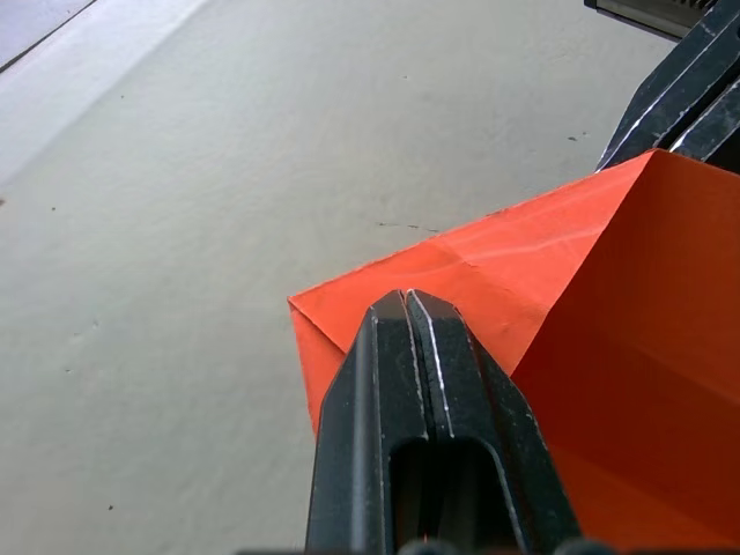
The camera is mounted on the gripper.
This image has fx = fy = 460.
closer to viewer the surface at x=704, y=184 vs the surface at x=243, y=165 = The surface at x=704, y=184
the surface at x=290, y=234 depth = 6.5 inches
the surface at x=249, y=318 observed depth = 5.9 inches
